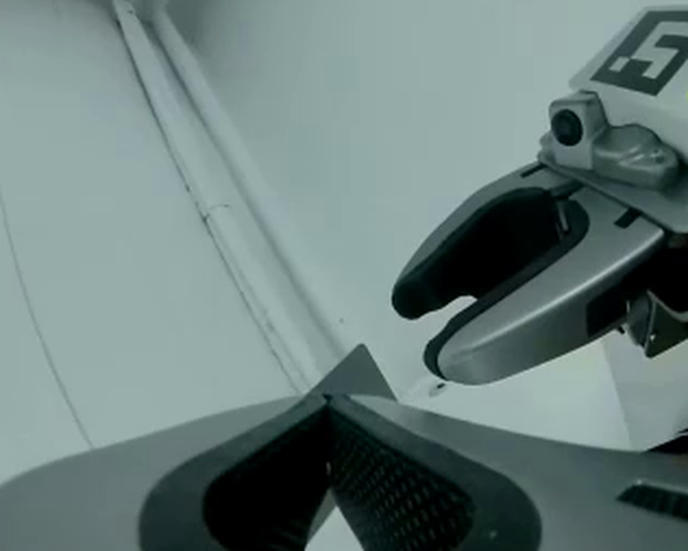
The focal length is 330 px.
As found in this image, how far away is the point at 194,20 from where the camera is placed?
1005 millimetres

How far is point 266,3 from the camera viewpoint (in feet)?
2.91

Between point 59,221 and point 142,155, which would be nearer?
point 59,221

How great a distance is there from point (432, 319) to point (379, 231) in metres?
0.29

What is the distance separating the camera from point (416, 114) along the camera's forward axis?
0.81 m

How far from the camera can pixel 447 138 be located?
0.80 m

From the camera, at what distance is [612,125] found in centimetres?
12.2

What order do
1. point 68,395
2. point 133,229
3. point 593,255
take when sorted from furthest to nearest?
1. point 133,229
2. point 68,395
3. point 593,255

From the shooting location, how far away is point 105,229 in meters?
0.66

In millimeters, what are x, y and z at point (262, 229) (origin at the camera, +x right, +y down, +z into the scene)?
(-254, -140, 994)

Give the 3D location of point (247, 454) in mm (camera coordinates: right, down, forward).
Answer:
(-22, 43, 73)

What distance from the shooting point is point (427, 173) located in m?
0.84

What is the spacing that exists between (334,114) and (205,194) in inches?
17.42

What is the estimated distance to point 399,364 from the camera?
3.228ft

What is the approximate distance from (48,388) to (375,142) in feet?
3.14

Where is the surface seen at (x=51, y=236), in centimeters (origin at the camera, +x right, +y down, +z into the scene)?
(-63.9, -6.7, 56.5)

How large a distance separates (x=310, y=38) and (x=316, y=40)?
2.7 cm

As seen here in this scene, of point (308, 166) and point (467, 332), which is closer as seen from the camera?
point (467, 332)

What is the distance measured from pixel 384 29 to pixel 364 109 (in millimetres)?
249

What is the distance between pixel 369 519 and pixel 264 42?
1.23 meters

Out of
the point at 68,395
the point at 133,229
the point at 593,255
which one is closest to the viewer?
the point at 593,255

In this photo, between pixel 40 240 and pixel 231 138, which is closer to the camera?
pixel 40 240

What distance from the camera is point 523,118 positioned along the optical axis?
0.72 meters
